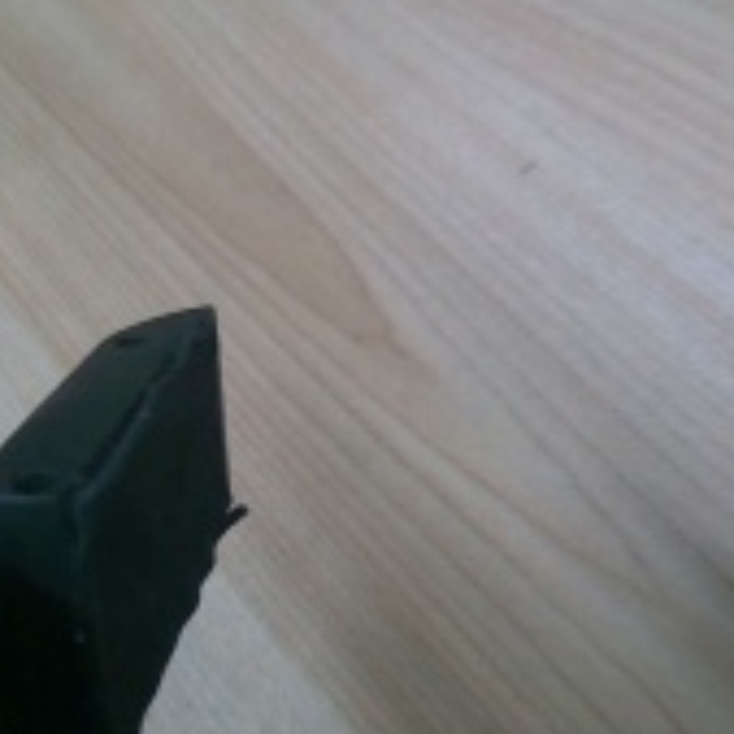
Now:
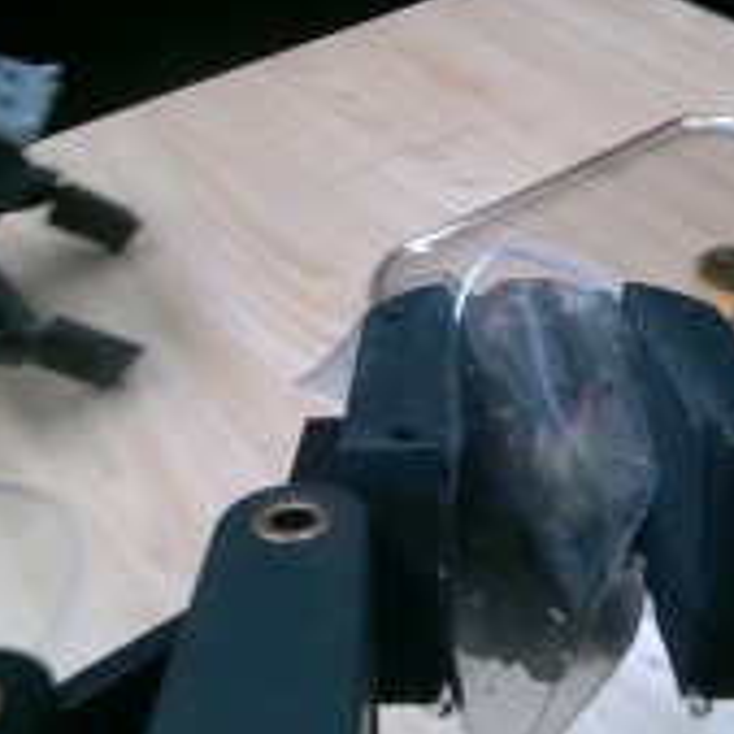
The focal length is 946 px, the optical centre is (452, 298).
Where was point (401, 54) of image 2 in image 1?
out of view
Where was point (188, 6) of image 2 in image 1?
out of view
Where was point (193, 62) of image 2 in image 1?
out of view
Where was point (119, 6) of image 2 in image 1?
out of view
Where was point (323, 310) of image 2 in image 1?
out of view
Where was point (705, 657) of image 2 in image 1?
on the gripper
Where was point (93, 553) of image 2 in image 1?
out of view
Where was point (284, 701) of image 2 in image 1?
on the gripper
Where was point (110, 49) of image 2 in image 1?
out of view
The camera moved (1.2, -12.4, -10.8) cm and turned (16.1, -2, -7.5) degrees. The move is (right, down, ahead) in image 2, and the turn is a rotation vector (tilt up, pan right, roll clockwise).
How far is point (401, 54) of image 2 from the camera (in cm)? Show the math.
Same point in image 1: out of view, so can't triangulate
Estimated depth ≈ 61.0 cm
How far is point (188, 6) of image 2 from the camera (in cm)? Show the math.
Same point in image 1: out of view, so can't triangulate
Estimated depth ≈ 122.2 cm
